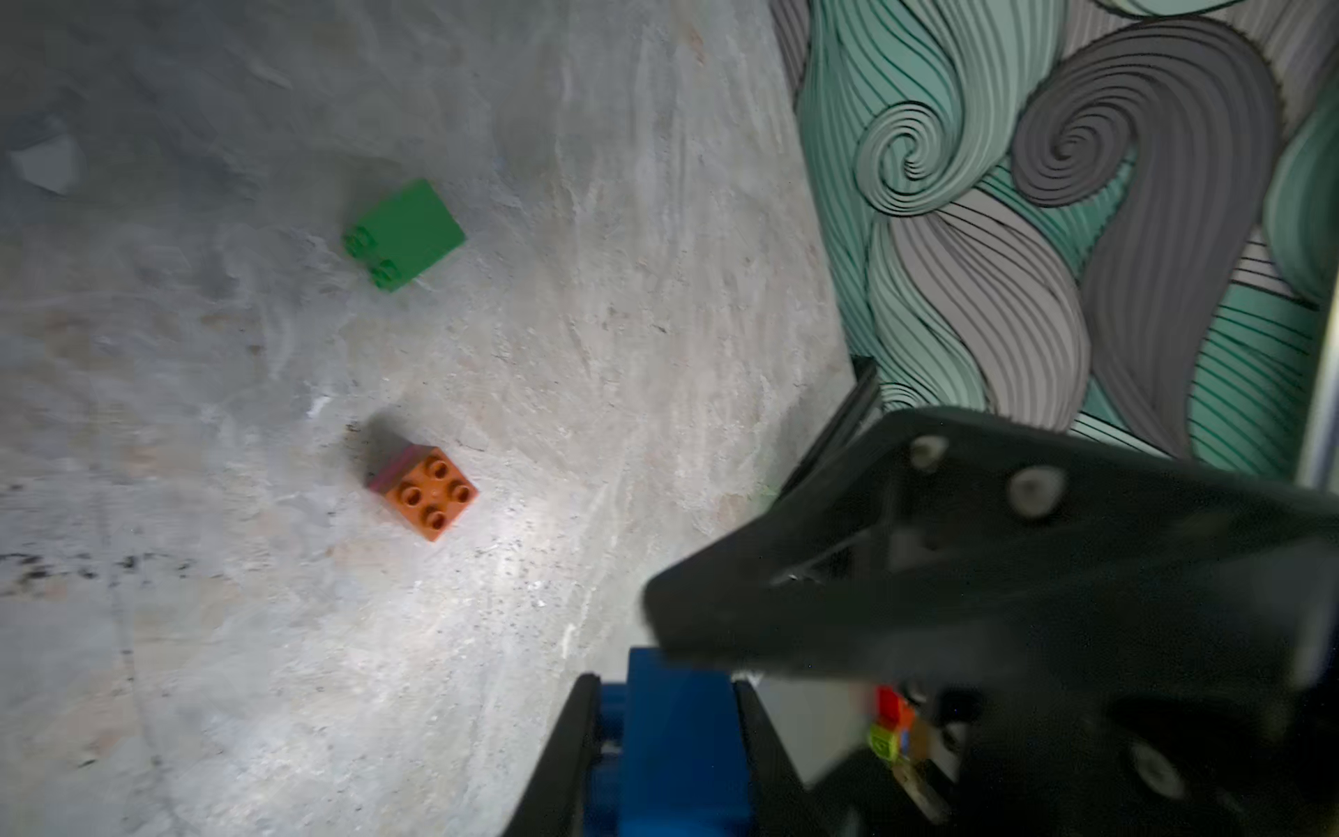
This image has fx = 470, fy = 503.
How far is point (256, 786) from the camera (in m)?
0.215
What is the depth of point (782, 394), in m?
0.517
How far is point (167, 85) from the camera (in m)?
0.191
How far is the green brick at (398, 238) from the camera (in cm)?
22.3
